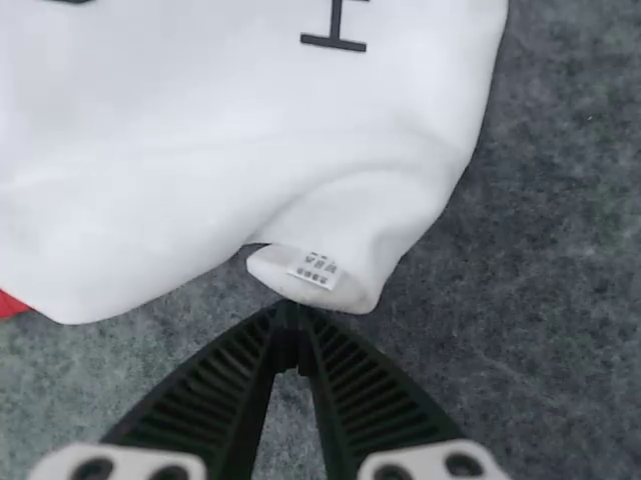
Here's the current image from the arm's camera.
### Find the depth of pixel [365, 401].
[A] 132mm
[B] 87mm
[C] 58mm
B

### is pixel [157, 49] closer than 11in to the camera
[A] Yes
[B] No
A

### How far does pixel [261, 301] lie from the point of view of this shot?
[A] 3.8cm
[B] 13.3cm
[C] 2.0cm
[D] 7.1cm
B

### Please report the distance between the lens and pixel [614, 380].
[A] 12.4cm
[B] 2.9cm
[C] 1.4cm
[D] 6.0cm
A

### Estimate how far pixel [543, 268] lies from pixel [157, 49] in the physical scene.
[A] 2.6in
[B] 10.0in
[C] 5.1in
C

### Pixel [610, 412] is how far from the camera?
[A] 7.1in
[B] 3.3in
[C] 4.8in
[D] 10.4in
C

